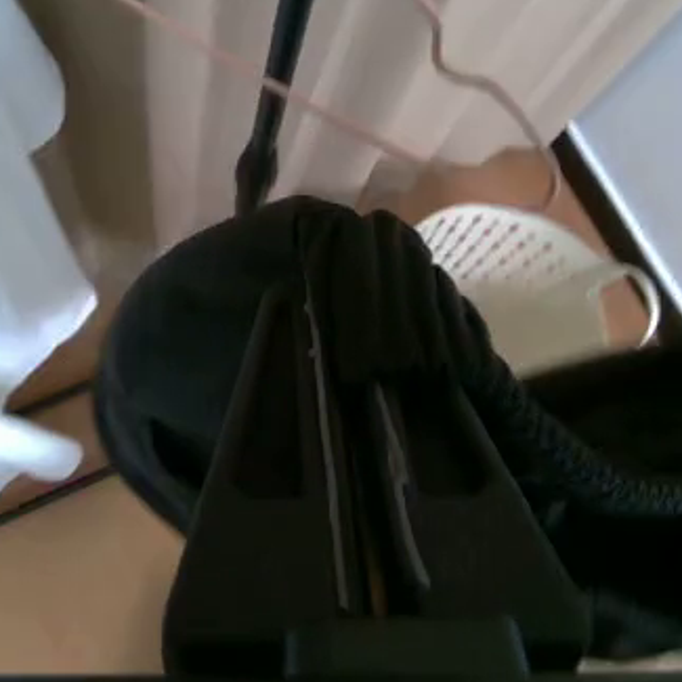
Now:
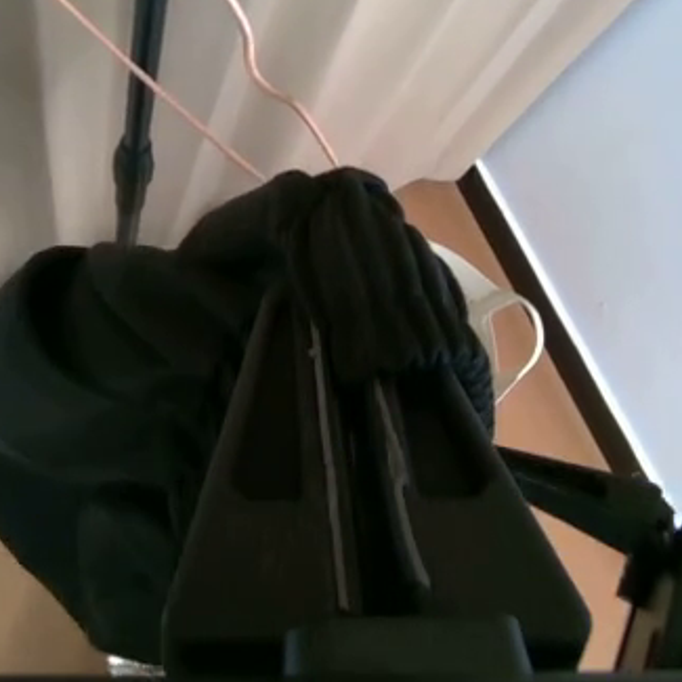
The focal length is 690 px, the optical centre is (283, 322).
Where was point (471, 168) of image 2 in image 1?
[563, 132]
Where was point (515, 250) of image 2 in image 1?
[613, 215]
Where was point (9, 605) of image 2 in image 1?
[127, 591]
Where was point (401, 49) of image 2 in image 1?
[499, 18]
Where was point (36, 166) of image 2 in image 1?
[139, 169]
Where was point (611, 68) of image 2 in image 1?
out of view
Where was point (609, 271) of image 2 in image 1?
out of view
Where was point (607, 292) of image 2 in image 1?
out of view
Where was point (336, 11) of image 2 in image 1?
out of view
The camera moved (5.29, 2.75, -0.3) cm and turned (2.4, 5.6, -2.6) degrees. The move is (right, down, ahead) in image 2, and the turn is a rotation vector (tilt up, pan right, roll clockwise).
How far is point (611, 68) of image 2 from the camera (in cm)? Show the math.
Same point in image 1: out of view, so can't triangulate
Depth by eye ≈ 123.6 cm
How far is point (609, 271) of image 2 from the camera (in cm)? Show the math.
Same point in image 1: out of view, so can't triangulate
Depth by eye ≈ 138.7 cm
